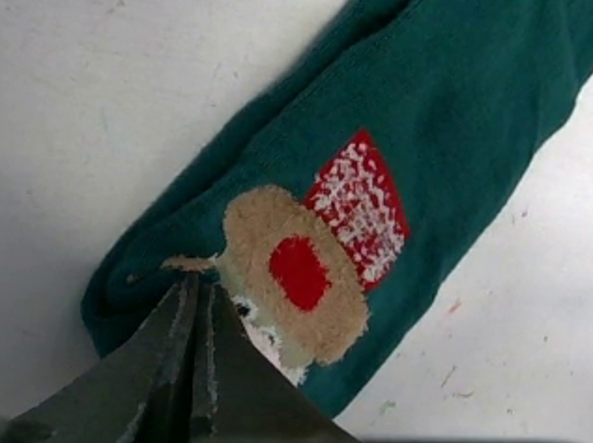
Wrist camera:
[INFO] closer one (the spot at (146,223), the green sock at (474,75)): the spot at (146,223)
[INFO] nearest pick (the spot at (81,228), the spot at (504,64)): the spot at (81,228)
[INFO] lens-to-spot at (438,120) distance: 18.9 centimeters
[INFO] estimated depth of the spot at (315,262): 17.2 centimeters
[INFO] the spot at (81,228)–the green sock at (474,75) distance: 11.0 centimeters
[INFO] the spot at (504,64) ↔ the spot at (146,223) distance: 11.0 centimeters
